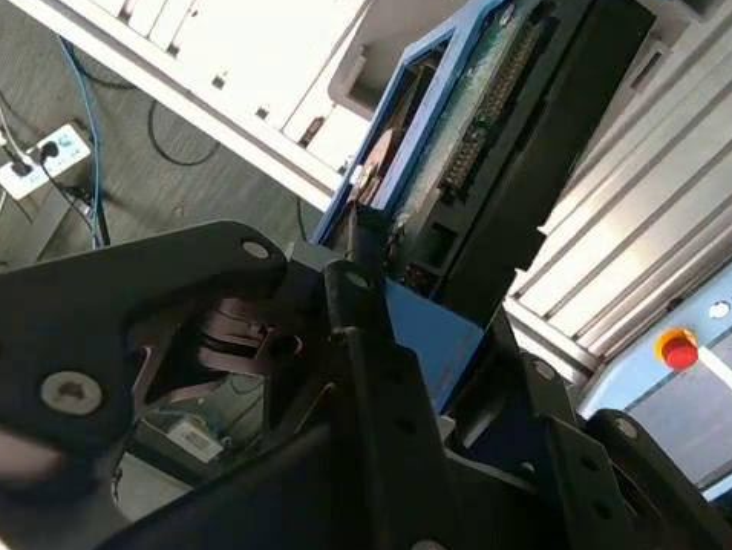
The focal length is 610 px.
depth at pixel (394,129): 21.1cm
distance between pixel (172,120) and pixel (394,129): 126.4cm
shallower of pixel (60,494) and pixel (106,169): pixel (60,494)
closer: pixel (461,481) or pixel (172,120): pixel (461,481)
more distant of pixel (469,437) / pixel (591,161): pixel (591,161)
